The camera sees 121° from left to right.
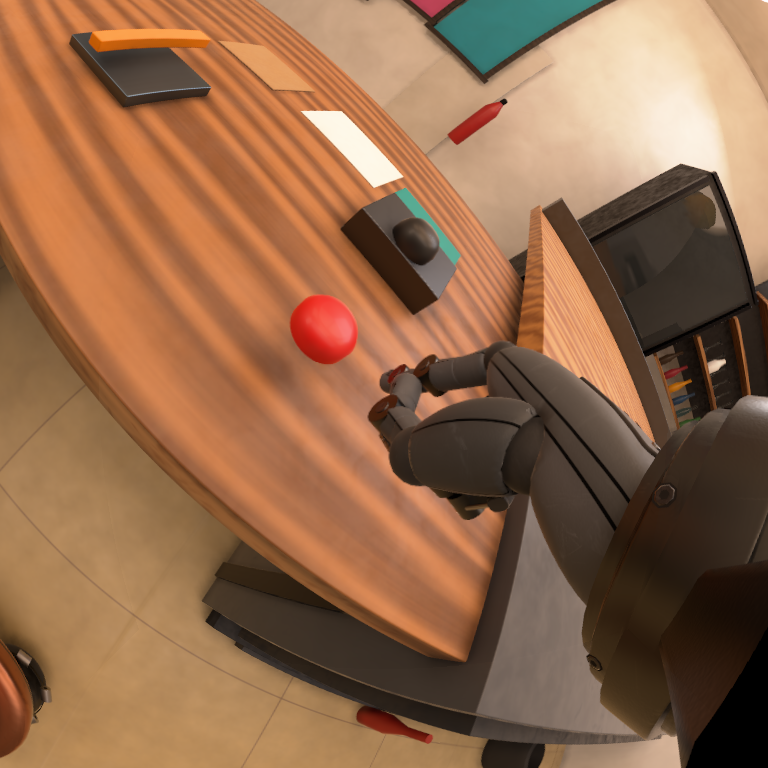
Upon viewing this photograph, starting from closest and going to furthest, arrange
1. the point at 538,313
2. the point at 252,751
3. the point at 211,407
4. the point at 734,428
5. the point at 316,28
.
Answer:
the point at 734,428 < the point at 211,407 < the point at 538,313 < the point at 252,751 < the point at 316,28

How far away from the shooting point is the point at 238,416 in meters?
0.224

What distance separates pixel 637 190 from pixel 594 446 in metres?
2.808

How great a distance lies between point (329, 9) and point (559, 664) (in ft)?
13.213

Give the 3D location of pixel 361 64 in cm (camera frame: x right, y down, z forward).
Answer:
(-19.2, -272.3, 224.5)

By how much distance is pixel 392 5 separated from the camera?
5.901ft

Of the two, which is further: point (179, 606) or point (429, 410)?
point (179, 606)

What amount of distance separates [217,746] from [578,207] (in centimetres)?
368.9

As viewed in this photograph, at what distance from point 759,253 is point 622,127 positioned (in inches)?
65.84

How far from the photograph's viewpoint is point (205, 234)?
25.0cm

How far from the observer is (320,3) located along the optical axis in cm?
189.5

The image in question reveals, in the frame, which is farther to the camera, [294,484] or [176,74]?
[176,74]

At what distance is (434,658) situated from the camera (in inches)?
11.74

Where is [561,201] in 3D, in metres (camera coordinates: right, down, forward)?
(0.669, -0.688, 1.135)

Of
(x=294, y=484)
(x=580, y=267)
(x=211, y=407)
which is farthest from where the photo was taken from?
(x=580, y=267)

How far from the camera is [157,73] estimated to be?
9.29 inches

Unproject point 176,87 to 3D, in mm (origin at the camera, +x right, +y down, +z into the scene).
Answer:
(-222, -318, 251)

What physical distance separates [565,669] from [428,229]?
584mm

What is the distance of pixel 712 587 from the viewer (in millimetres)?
18

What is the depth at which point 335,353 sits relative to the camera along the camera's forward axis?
0.756ft

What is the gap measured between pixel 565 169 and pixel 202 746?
12.267ft

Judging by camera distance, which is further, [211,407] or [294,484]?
[294,484]

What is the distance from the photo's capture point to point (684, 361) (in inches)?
92.39
